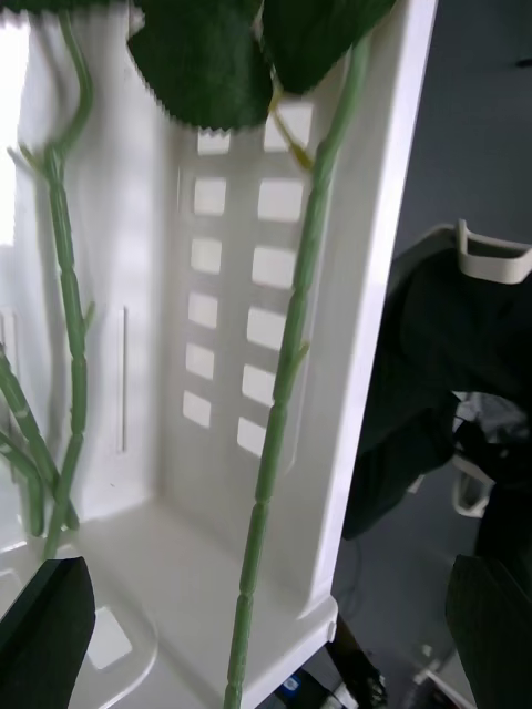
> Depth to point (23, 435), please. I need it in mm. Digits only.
182
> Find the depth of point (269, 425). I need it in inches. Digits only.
7.2
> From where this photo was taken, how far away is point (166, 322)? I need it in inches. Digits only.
8.5
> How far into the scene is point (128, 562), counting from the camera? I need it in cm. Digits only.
20.0
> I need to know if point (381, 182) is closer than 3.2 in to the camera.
No
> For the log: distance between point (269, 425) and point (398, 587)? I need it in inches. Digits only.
124.4
